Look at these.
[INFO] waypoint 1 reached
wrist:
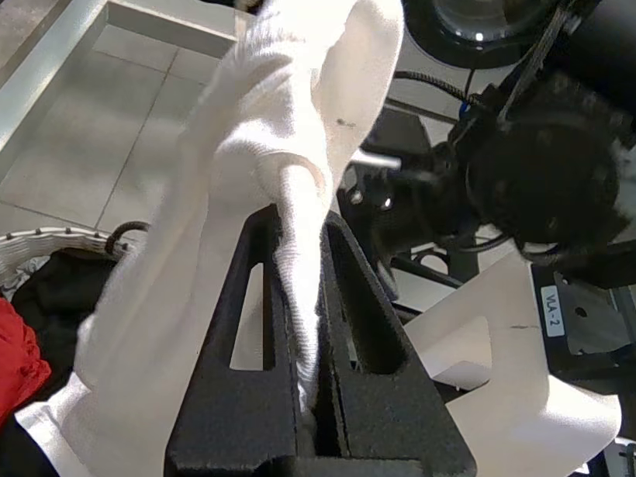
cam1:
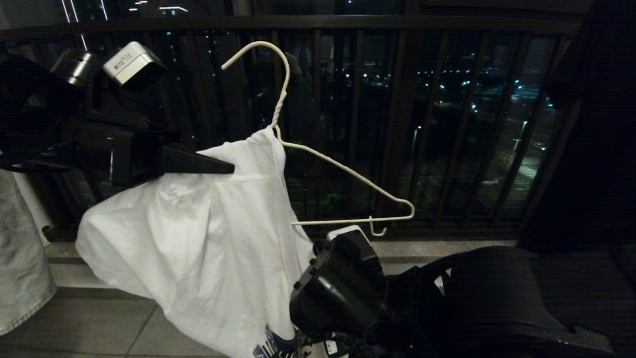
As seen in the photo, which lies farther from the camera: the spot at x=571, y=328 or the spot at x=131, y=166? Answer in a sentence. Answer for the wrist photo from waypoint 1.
The spot at x=131, y=166 is the more distant one.
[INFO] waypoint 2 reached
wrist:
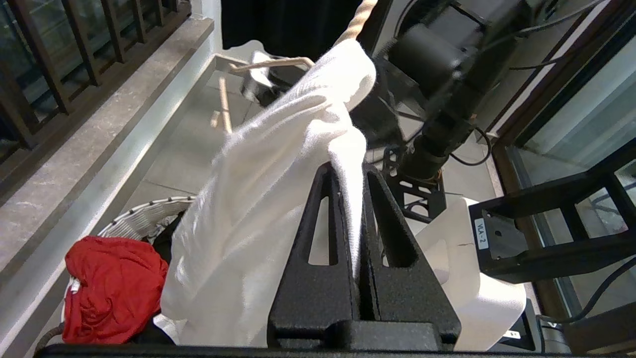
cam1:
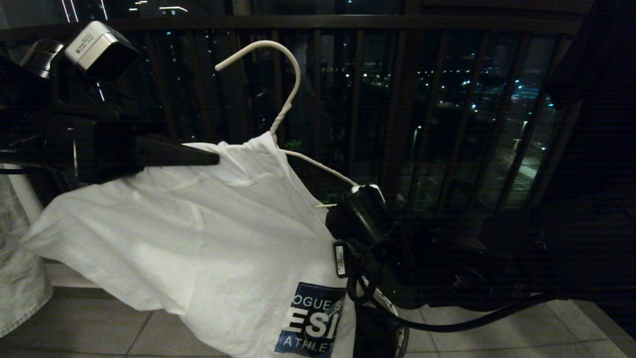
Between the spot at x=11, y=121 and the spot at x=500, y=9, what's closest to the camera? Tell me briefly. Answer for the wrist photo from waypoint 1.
The spot at x=11, y=121.
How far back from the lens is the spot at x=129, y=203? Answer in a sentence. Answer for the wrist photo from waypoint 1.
The spot at x=129, y=203 sits about 45.0 in away.
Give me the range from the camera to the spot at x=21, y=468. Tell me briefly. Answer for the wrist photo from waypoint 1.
20.1 in, roughly.
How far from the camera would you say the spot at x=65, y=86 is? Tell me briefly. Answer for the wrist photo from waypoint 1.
Depth: 50.0 in.
